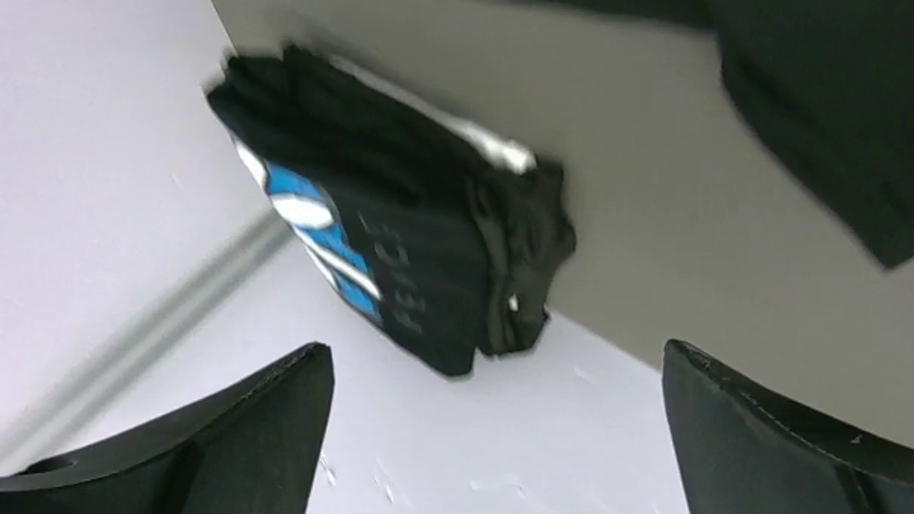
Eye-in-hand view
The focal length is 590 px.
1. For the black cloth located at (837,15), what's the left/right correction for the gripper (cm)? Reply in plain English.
The lateral shift required before the jaws line up with the black cloth located at (837,15) is 9.9 centimeters right.
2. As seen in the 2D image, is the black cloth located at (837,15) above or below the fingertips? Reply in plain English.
The black cloth located at (837,15) appears above the fingertips in the 2D image.
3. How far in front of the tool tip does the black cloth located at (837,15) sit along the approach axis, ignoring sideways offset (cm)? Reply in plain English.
The approach-axis offset between the TCP and the black cloth located at (837,15) is 8.7 centimeters.
